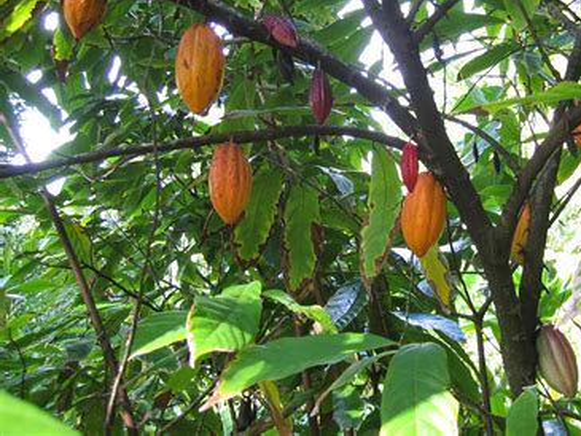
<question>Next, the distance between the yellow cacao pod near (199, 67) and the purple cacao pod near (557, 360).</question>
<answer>about 87 centimeters</answer>
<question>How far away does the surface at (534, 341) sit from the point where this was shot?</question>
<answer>about 221 centimeters</answer>
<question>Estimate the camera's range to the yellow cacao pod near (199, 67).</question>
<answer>about 218 centimeters</answer>
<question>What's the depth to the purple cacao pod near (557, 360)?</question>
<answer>about 214 centimeters</answer>
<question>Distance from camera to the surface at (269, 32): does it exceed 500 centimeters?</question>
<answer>no</answer>
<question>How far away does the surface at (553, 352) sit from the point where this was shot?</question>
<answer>about 215 centimeters</answer>
